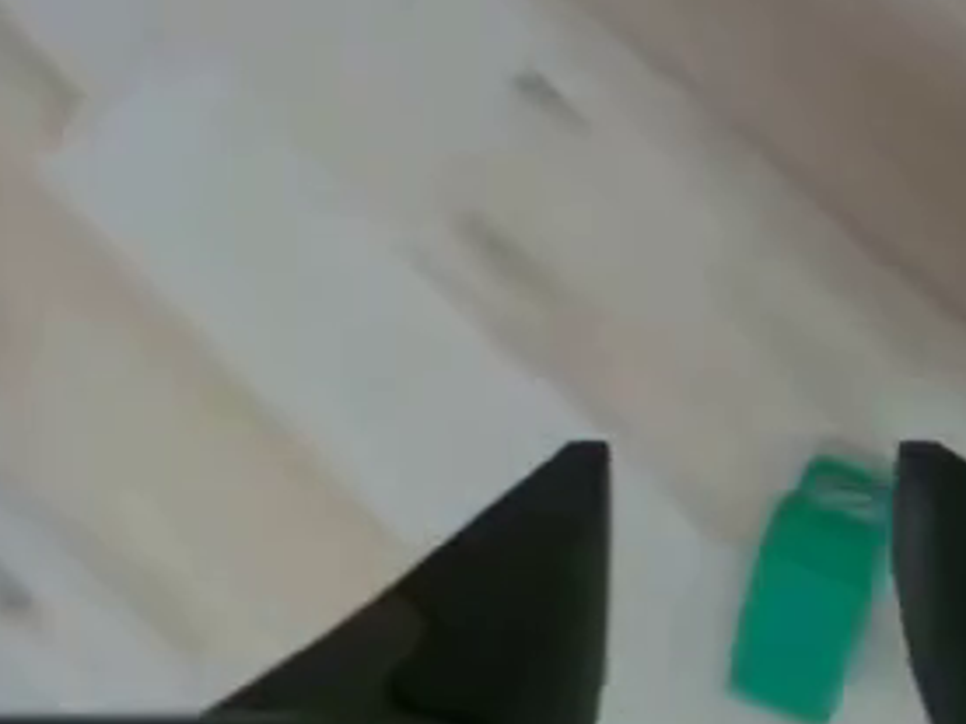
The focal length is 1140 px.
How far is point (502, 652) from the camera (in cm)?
6.5
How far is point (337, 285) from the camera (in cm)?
20.6
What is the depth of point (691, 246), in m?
0.184
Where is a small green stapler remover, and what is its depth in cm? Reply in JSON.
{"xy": [810, 589], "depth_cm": 16.5}
